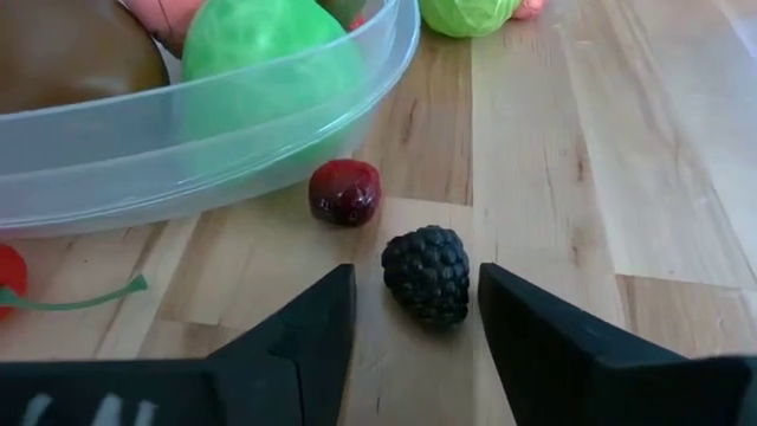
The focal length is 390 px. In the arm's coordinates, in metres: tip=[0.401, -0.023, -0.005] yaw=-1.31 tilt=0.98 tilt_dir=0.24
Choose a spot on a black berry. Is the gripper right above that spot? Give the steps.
Black berry: at (427, 272)
Spot straight below the gripper: (422, 280)
Error right in the picture ~ 0.000 m
Error up in the picture ~ -0.003 m
Picture right, in the arm's axes = (cos(yaw), sin(yaw)) = (cos(-1.31), sin(-1.31)) = (0.258, -0.966)
Picture up, in the arm's axes = (-sin(yaw), cos(yaw)) = (0.966, 0.258)
Move = error right * picture right + error up * picture up = 0.000 * (0.258, -0.966) + (-0.003) * (0.966, 0.258) = (-0.003, -0.001) m
Target = tip + move = (0.401, -0.023) + (-0.003, -0.001) = (0.398, -0.024) m
Length of the move = sqrt((-0.003)**2 + (-0.001)**2) = 0.003 m
Lined up (within 0.02 m)? 0.003 < 0.02, so yes
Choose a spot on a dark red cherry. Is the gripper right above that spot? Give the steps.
Dark red cherry: at (344, 193)
Spot straight below the gripper: (422, 280)
Error right in the picture ~ -0.022 m
Error up in the picture ~ 0.021 m
Picture right, in the arm's axes = (cos(yaw), sin(yaw)) = (cos(-1.31), sin(-1.31)) = (0.258, -0.966)
Picture up, in the arm's axes = (-sin(yaw), cos(yaw)) = (0.966, 0.258)
Move = error right * picture right + error up * picture up = -0.022 * (0.258, -0.966) + 0.021 * (0.966, 0.258) = (0.015, 0.027) m
Target = tip + move = (0.401, -0.023) + (0.015, 0.027) = (0.416, 0.004) m
Length of the move = sqrt(0.015**2 + 0.027**2) = 0.031 m
Lined up (within 0.02 m)? 0.031 >= 0.02, so no
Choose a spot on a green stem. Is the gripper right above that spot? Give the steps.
Green stem: at (71, 305)
Spot straight below the gripper: (422, 280)
Error right in the picture ~ -0.095 m
Error up in the picture ~ -0.009 m
Picture right, in the arm's axes = (cos(yaw), sin(yaw)) = (cos(-1.31), sin(-1.31)) = (0.258, -0.966)
Picture up, in the arm's axes = (-sin(yaw), cos(yaw)) = (0.966, 0.258)
Move = error right * picture right + error up * picture up = -0.095 * (0.258, -0.966) + (-0.009) * (0.966, 0.258) = (-0.033, 0.089) m
Target = tip + move = (0.401, -0.023) + (-0.033, 0.089) = (0.368, 0.066) m
Length of the move = sqrt((-0.033)**2 + 0.089**2) = 0.095 m
Lined up (within 0.02 m)? 0.095 >= 0.02, so no
